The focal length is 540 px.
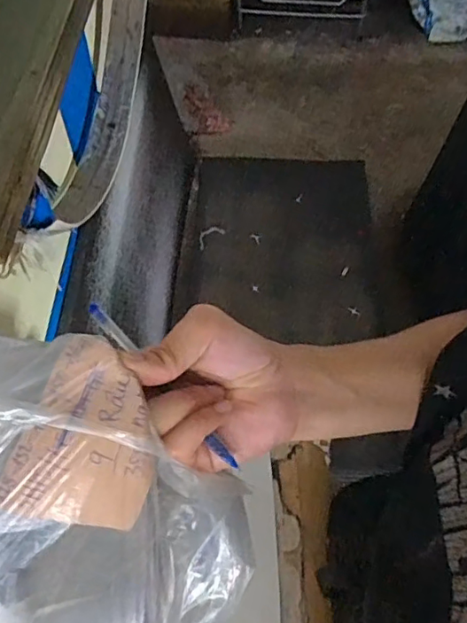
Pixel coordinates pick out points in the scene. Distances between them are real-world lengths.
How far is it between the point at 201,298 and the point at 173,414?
1.62 m

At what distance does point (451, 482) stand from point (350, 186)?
5.941ft

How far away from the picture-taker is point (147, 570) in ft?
0.92

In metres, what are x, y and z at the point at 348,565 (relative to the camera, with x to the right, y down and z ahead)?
(0.104, 0.230, 0.465)

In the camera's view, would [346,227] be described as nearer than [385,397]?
No

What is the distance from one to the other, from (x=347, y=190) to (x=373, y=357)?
5.701 feet

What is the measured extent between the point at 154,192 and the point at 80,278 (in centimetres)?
67.3

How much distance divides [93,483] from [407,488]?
234mm

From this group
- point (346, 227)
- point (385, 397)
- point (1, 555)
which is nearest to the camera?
point (1, 555)

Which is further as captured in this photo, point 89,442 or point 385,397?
point 385,397

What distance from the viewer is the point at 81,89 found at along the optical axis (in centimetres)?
120.0

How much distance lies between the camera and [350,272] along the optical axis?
181.4cm

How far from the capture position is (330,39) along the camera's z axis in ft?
8.38

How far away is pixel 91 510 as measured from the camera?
0.27m

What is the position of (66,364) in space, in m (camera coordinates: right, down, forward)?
(-0.086, 0.030, 0.280)

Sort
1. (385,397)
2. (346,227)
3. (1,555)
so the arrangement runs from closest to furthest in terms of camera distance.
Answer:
(1,555) < (385,397) < (346,227)

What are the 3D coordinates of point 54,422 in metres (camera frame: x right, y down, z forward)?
(-0.088, 0.057, 0.269)

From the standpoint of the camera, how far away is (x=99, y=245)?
120.8cm

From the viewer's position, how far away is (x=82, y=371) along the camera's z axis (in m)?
0.28

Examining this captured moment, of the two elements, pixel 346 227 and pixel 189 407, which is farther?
pixel 346 227

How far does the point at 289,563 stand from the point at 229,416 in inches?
13.41

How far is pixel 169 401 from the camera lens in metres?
0.30

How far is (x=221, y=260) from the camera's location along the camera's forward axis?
1.91m
